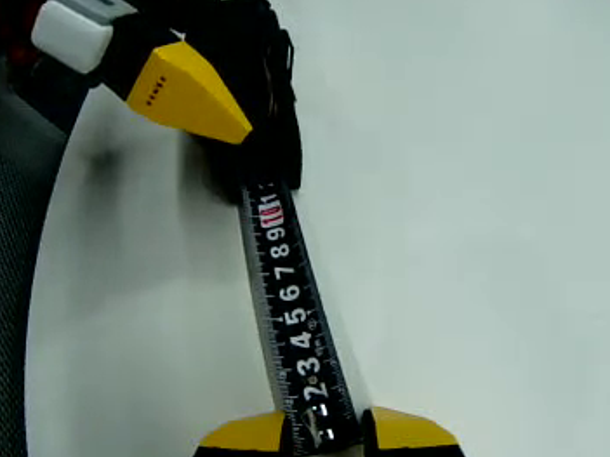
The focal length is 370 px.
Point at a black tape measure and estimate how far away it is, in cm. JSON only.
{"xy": [299, 351], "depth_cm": 12.3}
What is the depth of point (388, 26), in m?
0.290
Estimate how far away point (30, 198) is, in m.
0.201
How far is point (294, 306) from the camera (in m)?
0.133
